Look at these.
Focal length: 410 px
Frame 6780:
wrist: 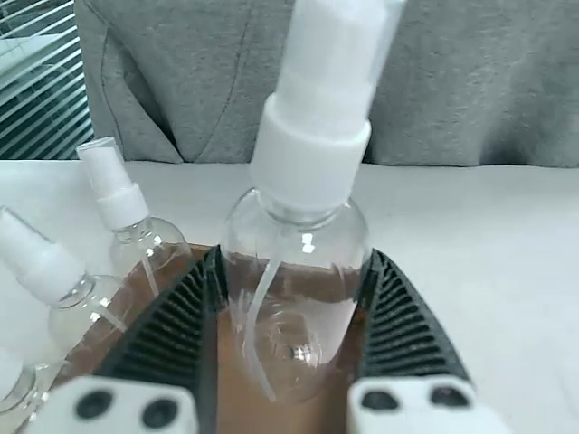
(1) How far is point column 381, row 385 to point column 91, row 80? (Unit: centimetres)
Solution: 42.1
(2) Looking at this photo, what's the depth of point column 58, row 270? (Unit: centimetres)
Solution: 17.4
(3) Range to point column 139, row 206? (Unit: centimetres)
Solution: 20.9
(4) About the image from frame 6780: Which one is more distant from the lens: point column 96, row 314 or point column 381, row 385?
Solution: point column 96, row 314
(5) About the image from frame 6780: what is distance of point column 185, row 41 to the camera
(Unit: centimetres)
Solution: 33.1
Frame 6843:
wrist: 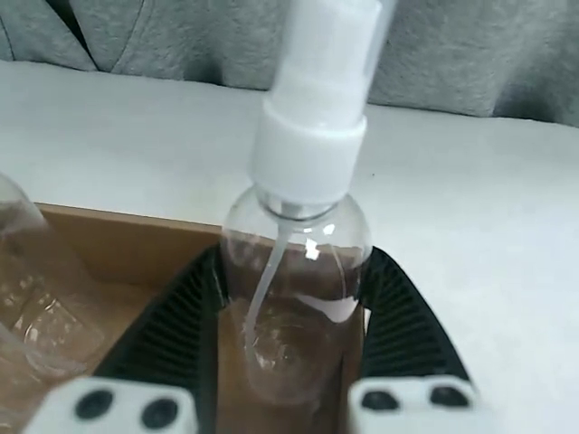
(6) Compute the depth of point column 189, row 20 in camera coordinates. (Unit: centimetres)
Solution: 26.3
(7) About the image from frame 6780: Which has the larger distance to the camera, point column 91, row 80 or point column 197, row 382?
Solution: point column 91, row 80
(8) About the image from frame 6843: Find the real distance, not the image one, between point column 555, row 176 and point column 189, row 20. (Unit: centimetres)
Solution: 25.0
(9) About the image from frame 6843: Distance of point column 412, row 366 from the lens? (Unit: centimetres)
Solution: 8.7
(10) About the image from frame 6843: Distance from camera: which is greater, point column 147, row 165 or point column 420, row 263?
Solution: point column 147, row 165
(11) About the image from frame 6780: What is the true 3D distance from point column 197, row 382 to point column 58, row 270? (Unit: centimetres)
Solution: 12.2
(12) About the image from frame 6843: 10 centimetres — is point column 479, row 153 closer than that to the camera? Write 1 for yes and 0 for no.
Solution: 0
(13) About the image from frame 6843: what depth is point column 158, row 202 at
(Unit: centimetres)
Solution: 24.2
